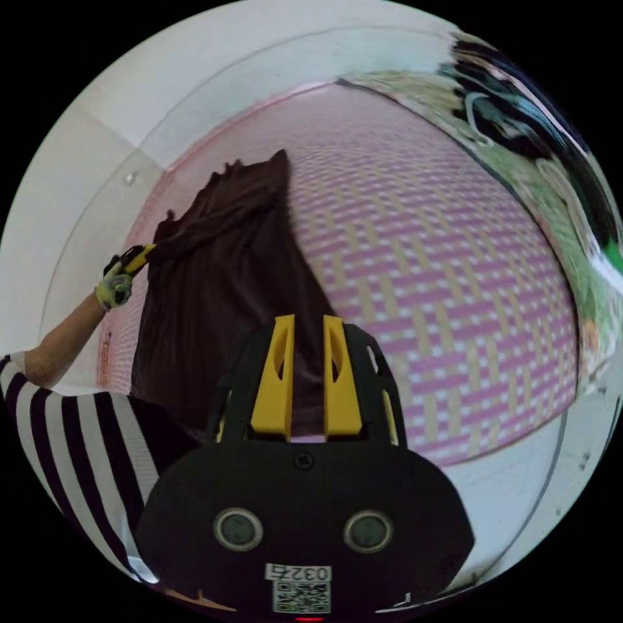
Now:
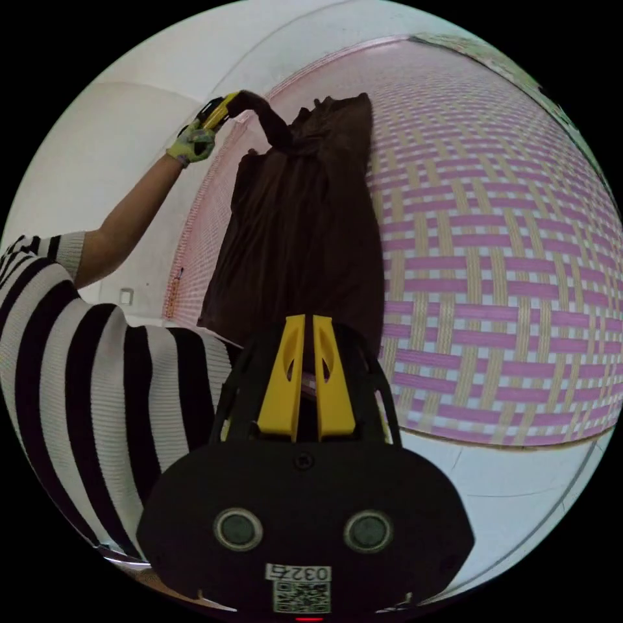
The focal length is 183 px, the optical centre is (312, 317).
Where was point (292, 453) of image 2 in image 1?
on the gripper
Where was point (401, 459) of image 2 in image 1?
on the gripper
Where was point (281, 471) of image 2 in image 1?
on the gripper
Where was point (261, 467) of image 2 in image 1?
on the gripper
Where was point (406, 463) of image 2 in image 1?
on the gripper
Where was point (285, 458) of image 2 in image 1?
on the gripper
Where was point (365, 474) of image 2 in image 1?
on the gripper
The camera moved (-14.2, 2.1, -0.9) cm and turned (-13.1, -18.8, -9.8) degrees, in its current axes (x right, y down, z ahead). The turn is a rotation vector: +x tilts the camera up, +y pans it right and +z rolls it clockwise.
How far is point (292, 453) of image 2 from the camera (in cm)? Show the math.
Same point in image 1: it moves with the camera, so can't triangulate
Depth by eye ≈ 4.5 cm
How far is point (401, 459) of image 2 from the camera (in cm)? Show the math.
Same point in image 1: it moves with the camera, so can't triangulate
Depth by eye ≈ 4.2 cm
